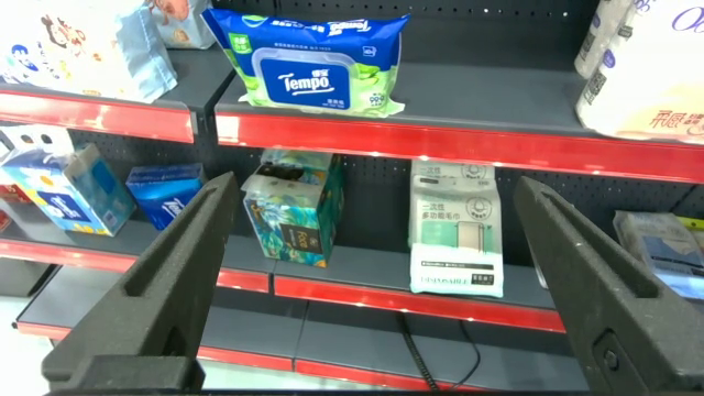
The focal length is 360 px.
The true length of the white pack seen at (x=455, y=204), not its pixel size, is twenty-two centimetres.
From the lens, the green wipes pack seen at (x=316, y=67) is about thirty-five centimetres away.
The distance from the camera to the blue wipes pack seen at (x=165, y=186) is sixty-eight centimetres.
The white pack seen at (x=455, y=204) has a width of sixteen centimetres.
